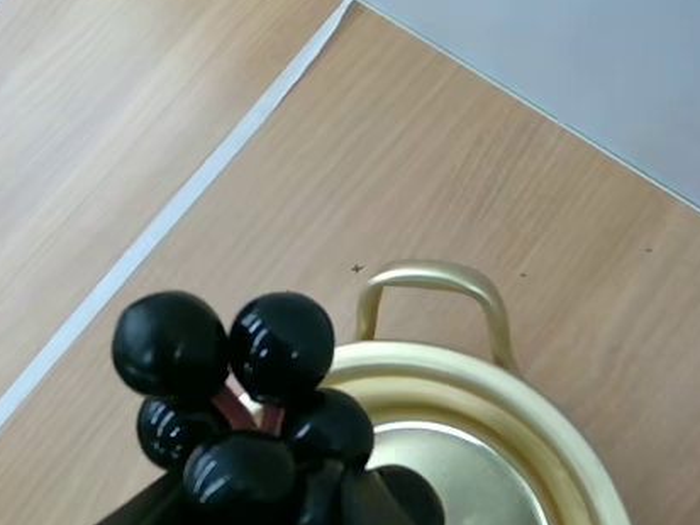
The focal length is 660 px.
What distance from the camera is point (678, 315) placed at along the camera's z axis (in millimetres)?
285

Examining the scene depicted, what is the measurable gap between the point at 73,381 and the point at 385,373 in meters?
0.20

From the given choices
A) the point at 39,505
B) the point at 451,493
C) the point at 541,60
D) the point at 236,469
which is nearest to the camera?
the point at 236,469

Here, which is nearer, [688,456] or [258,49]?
[688,456]

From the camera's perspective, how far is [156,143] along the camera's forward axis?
0.38 m

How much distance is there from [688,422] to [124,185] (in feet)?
1.03

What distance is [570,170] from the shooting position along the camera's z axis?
0.32m

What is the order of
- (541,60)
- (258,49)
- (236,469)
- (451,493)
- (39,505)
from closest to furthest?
1. (236,469)
2. (451,493)
3. (541,60)
4. (39,505)
5. (258,49)

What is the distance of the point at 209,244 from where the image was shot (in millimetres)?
353

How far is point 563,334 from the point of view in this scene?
29.4 centimetres

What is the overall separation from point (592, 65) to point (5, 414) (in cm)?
33.8

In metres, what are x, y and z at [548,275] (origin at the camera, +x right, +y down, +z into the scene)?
(0.091, 0.006, 0.304)

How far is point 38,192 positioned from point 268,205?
0.490ft

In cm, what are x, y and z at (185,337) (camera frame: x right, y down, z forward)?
(-2.9, 1.3, 11.4)

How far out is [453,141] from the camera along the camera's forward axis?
0.34 meters

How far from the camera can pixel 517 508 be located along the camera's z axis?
0.689 ft

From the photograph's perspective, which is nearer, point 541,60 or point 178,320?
point 178,320

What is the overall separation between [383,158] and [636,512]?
0.667 ft

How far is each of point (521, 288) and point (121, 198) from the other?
22.7 cm

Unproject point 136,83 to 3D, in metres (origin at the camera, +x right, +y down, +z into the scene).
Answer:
(-0.128, -0.106, 0.400)

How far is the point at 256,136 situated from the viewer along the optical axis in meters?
0.37

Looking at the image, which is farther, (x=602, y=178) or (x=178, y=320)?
(x=602, y=178)

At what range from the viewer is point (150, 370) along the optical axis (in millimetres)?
113
